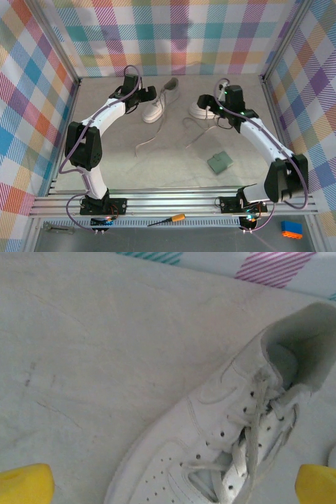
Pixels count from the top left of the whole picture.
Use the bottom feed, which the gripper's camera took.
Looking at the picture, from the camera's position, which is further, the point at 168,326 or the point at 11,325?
the point at 168,326

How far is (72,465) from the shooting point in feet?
0.72

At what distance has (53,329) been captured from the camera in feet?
0.86

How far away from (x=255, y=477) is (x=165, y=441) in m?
0.08

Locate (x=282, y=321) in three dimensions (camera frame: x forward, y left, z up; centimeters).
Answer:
(22.7, -10.8, 5.3)

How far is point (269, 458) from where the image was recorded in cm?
18.7

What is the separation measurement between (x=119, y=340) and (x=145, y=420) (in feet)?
0.32

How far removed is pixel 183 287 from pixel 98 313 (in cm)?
12.2

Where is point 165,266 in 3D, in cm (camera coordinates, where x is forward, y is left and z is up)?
(33.5, 0.3, 15.2)

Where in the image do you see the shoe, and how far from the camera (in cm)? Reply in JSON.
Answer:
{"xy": [225, 441], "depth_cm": 17.9}

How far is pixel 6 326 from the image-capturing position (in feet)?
0.82

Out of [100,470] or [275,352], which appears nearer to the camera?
[100,470]

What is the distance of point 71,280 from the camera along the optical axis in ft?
0.95

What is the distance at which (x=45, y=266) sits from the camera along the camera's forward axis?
28.8 centimetres

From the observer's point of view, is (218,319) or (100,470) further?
(218,319)

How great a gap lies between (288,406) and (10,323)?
27.5 centimetres

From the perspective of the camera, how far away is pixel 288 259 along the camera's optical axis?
336 millimetres

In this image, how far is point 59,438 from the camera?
0.742ft
